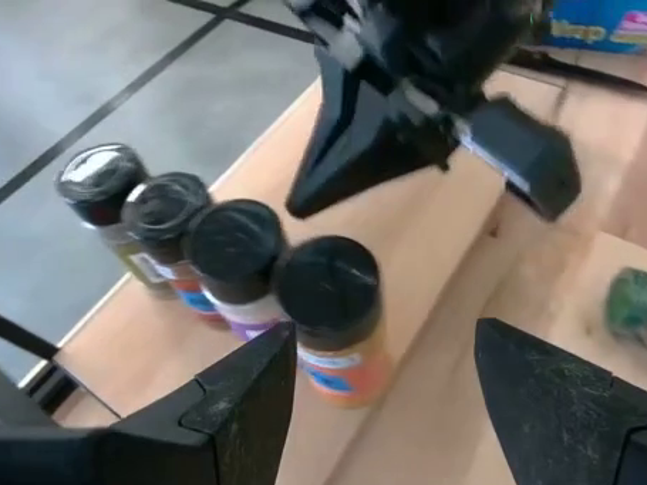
<question>Where does the orange-labelled jar at pixel (329,279) sit, left or right, with respect to the gripper?</question>
<answer>left</answer>
<question>Along the approach vector, what's the offset from the TCP to the orange-labelled jar at pixel (329,279)? Roughly is fine. Spell it out.</question>
<answer>seven centimetres</answer>
